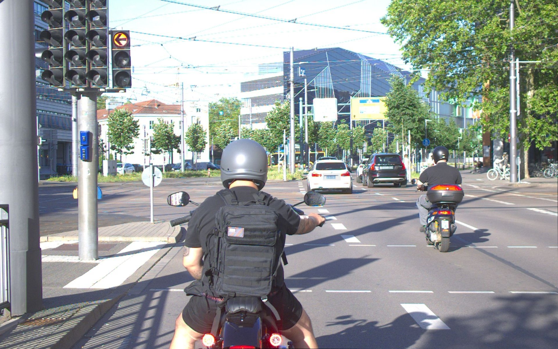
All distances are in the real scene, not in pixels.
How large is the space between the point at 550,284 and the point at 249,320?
8.07 m

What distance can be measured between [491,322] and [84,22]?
7322 mm

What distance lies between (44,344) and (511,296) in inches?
221

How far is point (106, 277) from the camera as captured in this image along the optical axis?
1232cm

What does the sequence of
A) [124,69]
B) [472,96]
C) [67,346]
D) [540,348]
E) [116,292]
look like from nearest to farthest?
[67,346], [540,348], [116,292], [124,69], [472,96]

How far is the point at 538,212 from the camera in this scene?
26.8 meters

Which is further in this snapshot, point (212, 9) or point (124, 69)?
point (212, 9)

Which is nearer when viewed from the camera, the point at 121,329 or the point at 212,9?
the point at 121,329

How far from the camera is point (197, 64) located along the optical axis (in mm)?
47517

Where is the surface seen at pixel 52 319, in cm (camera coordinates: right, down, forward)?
(-197, 129, 870)

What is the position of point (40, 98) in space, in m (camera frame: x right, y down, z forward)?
(-2.09, -0.64, 8.79)

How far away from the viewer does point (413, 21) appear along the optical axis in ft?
232

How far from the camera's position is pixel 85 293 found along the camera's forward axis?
10.8m

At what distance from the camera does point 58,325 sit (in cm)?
829

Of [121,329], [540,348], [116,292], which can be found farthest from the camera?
[116,292]

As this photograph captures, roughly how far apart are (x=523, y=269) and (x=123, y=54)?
627cm

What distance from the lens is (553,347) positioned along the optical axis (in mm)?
8162

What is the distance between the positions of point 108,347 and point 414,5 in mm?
58879

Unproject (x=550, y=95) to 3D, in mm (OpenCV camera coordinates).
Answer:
(17664, -4854, 64301)

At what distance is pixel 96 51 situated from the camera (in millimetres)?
13855

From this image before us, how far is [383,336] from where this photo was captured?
8.63 m

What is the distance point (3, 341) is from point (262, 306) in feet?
10.6

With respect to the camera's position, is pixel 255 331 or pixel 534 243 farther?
pixel 534 243
